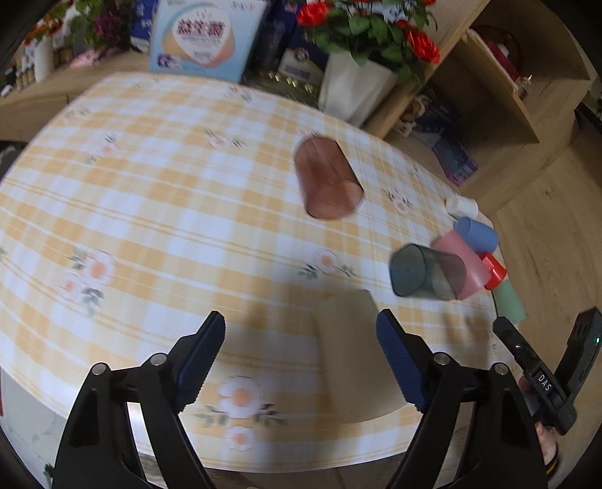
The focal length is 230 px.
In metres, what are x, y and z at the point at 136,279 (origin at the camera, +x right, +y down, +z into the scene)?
(-0.145, 0.026, 0.168)

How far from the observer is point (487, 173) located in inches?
21.26

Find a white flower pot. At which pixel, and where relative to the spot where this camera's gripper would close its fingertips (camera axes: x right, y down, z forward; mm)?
(353, 86), offset (112, -377, 257)

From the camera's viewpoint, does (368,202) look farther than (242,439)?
Yes

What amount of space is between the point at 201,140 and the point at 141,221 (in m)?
0.149

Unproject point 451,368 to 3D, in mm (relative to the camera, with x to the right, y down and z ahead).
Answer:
(55, 43, 63)

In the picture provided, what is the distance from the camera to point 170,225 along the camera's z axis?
204mm

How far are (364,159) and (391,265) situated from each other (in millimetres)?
225

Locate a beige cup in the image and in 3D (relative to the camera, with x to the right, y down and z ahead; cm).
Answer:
[353, 354], at (4.3, 8.4, 17.1)

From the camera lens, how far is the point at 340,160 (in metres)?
0.252

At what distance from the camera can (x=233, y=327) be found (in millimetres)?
185

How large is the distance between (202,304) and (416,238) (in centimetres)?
32.8

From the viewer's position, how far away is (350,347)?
6.87 inches

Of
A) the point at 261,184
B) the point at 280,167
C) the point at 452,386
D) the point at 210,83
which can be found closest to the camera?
the point at 452,386

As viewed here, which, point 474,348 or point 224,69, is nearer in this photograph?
point 474,348

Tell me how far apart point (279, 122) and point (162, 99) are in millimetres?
223

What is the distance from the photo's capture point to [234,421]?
0.145 meters

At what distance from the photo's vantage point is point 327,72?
1.306ft

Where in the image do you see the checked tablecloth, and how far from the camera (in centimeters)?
(157, 195), 21.3 centimeters

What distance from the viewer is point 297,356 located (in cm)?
19.3
